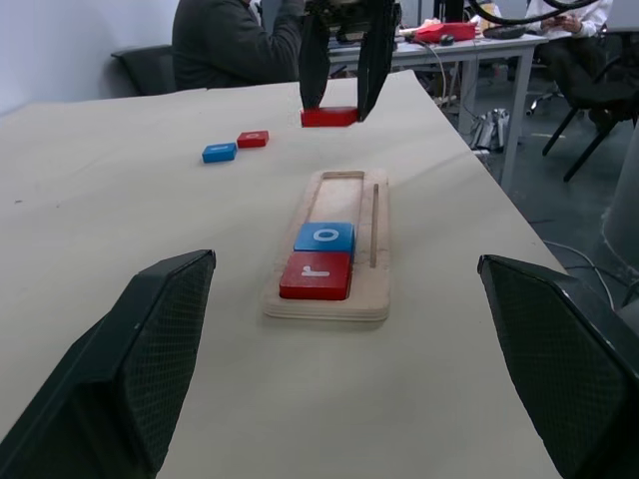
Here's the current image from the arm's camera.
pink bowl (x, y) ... no pink bowl in view
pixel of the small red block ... x=253, y=138
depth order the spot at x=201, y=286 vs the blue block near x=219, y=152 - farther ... the blue block near x=219, y=152
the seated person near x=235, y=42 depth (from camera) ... 88.8 centimetres
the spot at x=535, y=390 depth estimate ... 7.7 centimetres
